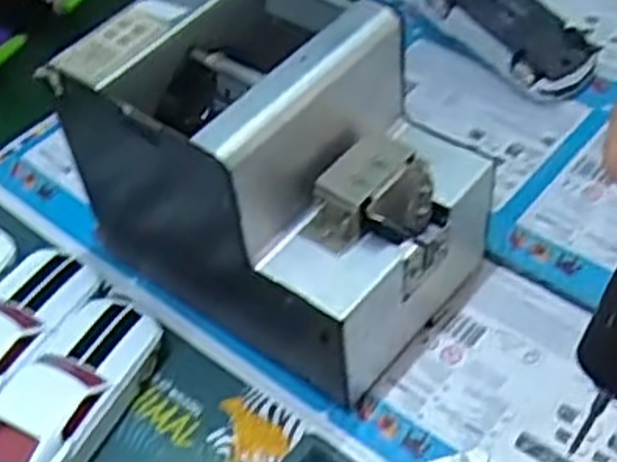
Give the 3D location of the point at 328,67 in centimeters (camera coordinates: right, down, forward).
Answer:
(0.9, -7.4, 40.8)

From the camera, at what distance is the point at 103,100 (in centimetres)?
40.4

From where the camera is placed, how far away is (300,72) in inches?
15.85

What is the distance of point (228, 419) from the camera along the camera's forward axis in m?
0.450

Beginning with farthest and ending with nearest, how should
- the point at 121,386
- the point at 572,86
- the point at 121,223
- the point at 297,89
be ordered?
the point at 572,86 > the point at 121,223 > the point at 121,386 > the point at 297,89

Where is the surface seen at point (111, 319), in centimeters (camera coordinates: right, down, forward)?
(-10.6, 4.8, 47.1)

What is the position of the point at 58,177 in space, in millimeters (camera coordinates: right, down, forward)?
(-164, -35, 576)

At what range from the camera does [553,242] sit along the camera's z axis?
50.7cm

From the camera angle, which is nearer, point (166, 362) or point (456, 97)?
point (166, 362)

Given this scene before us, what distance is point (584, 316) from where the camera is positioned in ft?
1.559

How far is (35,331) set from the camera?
1.528 feet

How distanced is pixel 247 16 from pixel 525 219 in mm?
198

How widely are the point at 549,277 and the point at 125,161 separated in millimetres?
237

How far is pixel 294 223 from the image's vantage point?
16.51 inches

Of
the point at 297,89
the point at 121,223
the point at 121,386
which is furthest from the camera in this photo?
the point at 121,223

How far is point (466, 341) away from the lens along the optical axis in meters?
0.472

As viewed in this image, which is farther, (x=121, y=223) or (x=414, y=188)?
(x=121, y=223)

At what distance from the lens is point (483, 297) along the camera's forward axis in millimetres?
487

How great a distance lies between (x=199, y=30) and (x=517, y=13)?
0.848 ft

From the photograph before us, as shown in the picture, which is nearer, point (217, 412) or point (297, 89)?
point (297, 89)

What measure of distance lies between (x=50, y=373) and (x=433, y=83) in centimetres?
32.6

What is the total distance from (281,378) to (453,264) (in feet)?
0.369

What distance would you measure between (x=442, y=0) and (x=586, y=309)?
0.796 ft
